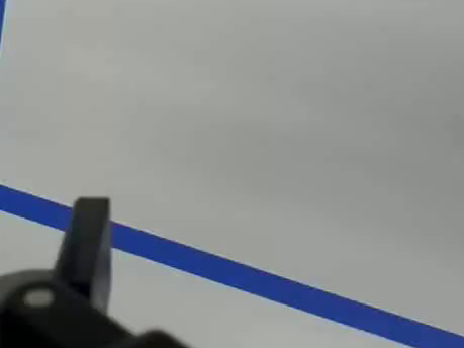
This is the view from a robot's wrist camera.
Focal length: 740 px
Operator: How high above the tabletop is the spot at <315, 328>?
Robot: It's 0.0 cm up.
